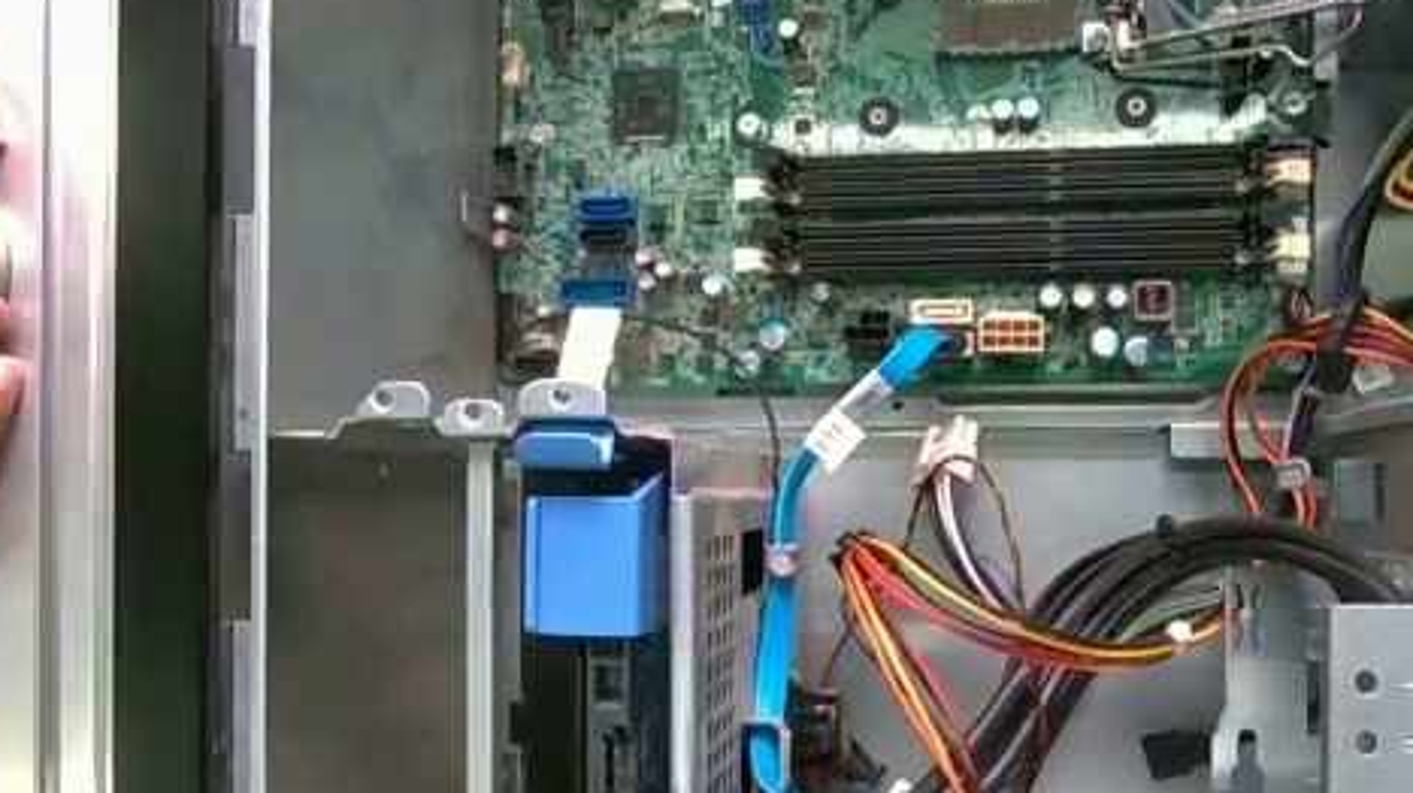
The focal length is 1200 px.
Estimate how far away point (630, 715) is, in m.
0.228
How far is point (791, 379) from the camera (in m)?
0.363
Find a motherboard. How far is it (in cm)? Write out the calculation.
Location: (897, 31)
Endpoints: (503, 63), (1317, 63)
Size in pixels = 1317 - 503 = 814 px
Physical size ≈ 23.9 cm
Distance from the camera = focal length * physical size / size in pixels = 1200 * 23.9 / 814 = 35.2 cm
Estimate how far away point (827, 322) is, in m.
0.360
